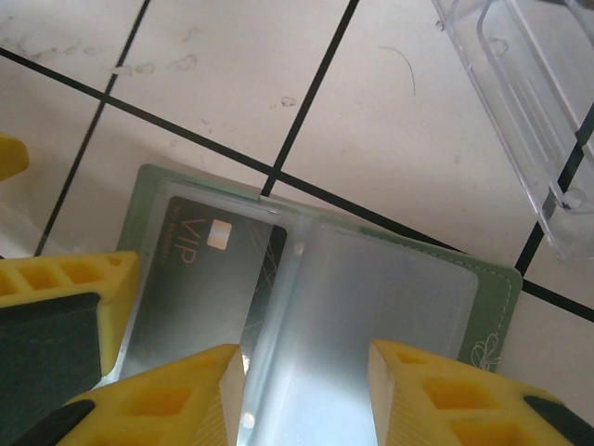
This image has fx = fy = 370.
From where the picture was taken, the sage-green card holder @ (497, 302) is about 13.0 cm away.
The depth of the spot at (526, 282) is 12.8 cm.
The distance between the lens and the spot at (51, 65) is 19.3 cm.
